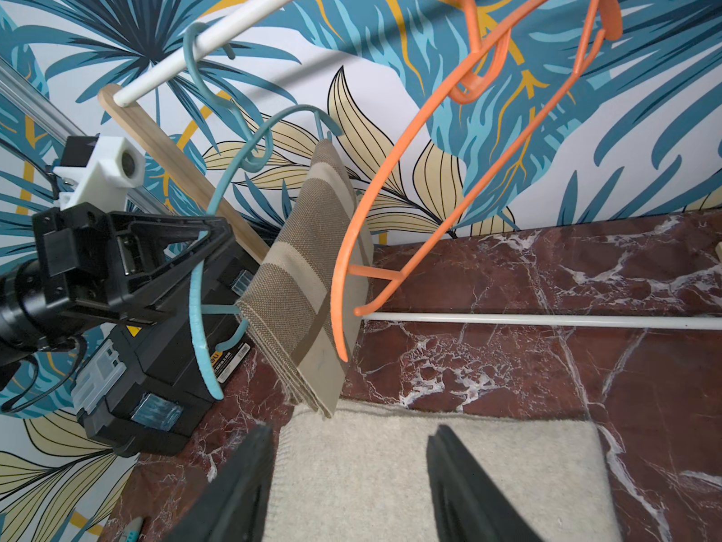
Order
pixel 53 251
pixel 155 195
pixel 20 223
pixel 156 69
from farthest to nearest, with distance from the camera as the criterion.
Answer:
1. pixel 155 195
2. pixel 20 223
3. pixel 156 69
4. pixel 53 251

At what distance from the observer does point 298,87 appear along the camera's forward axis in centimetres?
45.4

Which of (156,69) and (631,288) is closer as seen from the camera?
(156,69)

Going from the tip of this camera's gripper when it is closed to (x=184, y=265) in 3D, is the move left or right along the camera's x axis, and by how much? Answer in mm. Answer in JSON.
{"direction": "left", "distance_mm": 127}

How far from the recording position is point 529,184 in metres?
0.50

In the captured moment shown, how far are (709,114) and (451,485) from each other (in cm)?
54.4

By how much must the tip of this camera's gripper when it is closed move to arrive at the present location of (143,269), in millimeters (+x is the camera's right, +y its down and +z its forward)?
(-152, -50, 114)

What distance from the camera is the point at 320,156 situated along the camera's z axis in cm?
40.5

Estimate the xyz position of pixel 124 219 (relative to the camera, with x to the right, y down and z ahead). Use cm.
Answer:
(-17.2, -3.5, 21.3)

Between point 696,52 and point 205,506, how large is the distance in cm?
54.9

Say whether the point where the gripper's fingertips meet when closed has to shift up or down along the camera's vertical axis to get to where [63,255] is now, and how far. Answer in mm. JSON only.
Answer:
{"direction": "up", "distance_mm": 58}

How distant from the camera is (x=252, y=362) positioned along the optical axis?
2.121 ft

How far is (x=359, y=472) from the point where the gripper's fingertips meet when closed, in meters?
0.40

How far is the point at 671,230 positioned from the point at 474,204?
10.53 inches

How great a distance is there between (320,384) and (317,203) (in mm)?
193

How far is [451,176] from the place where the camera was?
1.688 feet

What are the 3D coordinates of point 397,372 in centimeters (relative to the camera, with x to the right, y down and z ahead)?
(5.9, 15.5, 50.5)

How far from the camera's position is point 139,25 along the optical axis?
1.407ft

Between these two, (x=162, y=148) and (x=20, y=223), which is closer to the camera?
(x=162, y=148)

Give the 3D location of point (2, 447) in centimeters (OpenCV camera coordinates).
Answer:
(-61.8, 28.3, 50.1)

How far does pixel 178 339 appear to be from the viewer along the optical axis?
20.87 inches

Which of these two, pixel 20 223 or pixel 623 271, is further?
pixel 20 223

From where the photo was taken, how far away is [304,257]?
0.33 metres

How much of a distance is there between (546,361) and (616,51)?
35.5 centimetres

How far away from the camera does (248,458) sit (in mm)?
78

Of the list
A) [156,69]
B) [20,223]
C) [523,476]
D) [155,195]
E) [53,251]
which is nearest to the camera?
[53,251]

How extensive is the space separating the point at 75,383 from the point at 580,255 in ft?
2.96
